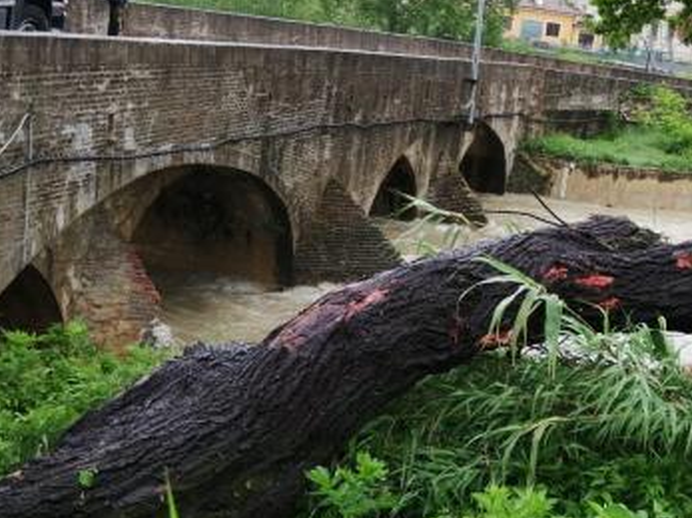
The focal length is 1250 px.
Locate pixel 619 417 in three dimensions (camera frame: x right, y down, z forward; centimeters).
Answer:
(101, 59, 454)

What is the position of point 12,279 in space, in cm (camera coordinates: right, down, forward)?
(-239, 16, 935)

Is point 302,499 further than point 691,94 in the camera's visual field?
No

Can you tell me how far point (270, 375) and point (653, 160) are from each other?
25107 millimetres

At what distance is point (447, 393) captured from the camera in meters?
4.89

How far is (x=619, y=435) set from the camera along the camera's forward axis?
4677 mm

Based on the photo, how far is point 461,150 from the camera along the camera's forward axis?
2104 centimetres

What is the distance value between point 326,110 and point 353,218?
1.66 metres

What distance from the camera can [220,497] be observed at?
168 inches

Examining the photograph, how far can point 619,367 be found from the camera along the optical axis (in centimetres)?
471

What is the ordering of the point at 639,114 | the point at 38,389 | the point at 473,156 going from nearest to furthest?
the point at 38,389 < the point at 473,156 < the point at 639,114

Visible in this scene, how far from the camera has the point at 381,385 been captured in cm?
453

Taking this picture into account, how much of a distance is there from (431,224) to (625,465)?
148cm

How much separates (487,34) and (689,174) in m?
17.6

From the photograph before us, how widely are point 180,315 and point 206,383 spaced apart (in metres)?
10.1

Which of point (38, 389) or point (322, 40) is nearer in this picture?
point (38, 389)

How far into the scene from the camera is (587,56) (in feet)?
190

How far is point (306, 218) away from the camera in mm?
14937

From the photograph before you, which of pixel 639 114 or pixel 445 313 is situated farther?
pixel 639 114

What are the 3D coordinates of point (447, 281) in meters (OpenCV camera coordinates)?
(0.38, 0.09, 4.68)

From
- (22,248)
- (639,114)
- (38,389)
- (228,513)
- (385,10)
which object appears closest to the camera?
(228,513)

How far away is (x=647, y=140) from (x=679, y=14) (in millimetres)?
19213

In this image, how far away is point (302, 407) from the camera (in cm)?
440
